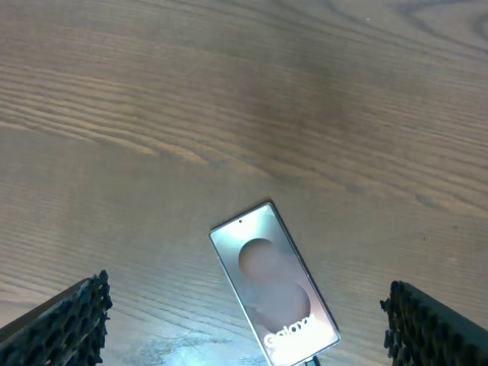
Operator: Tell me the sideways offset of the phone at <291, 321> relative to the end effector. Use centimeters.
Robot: Something like 3.9 centimeters right.
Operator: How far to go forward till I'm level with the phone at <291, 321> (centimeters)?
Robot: That'd be 17.9 centimeters.
